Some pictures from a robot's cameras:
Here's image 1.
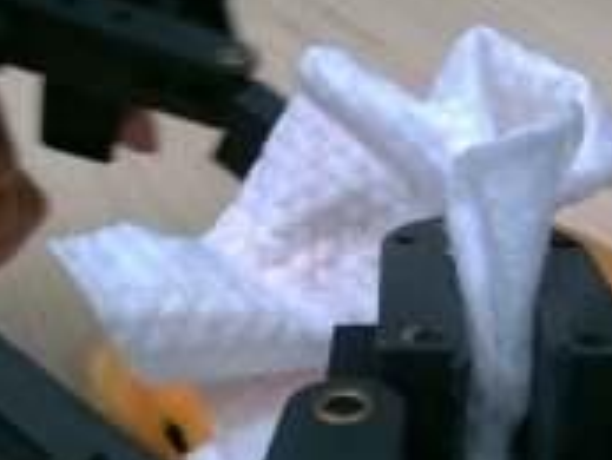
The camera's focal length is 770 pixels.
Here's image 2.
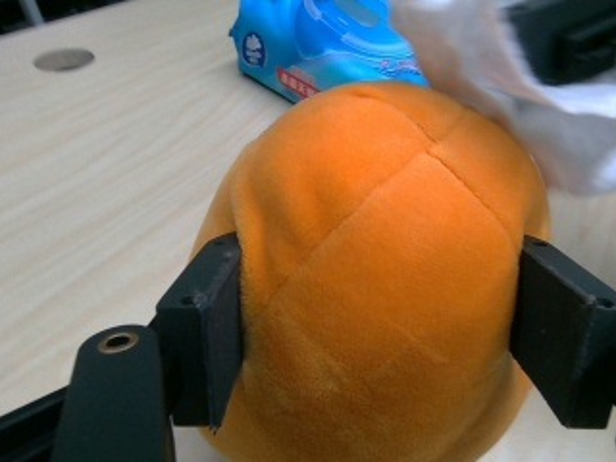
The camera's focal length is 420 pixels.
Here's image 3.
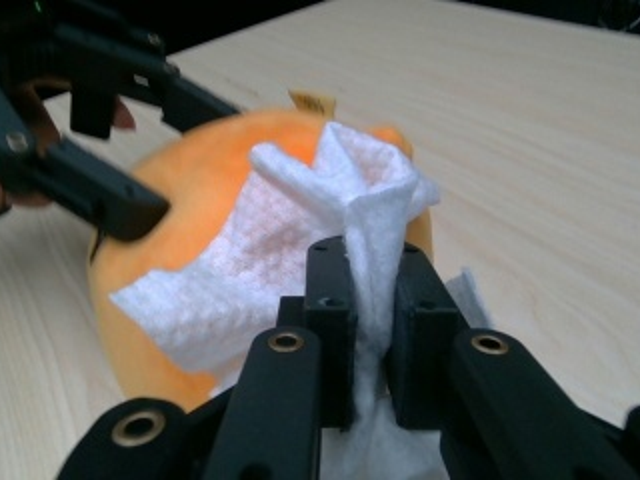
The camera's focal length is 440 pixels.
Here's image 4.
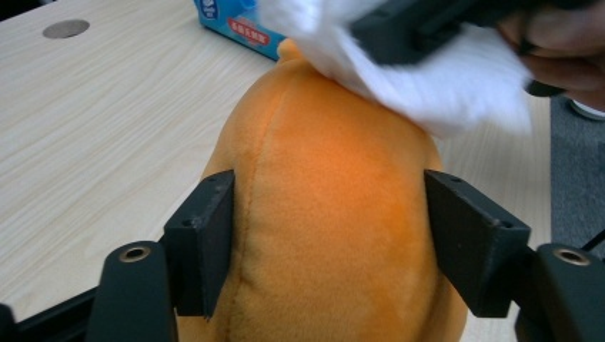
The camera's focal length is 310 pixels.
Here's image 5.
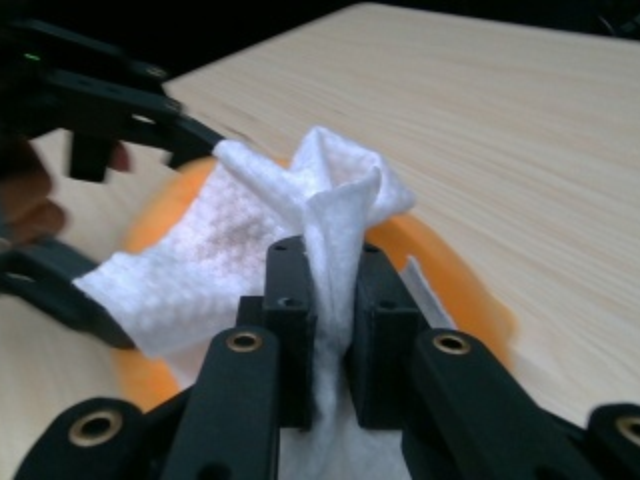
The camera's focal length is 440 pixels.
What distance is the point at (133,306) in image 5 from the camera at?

The camera is 88 mm from the point at (133,306) in image 5.

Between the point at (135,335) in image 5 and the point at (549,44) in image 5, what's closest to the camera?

That's the point at (135,335) in image 5.

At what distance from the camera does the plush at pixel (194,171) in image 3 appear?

That's 142 mm.

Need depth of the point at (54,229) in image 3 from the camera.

Roughly 287 mm.

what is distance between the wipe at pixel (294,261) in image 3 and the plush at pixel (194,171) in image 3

I'd say 54 mm.

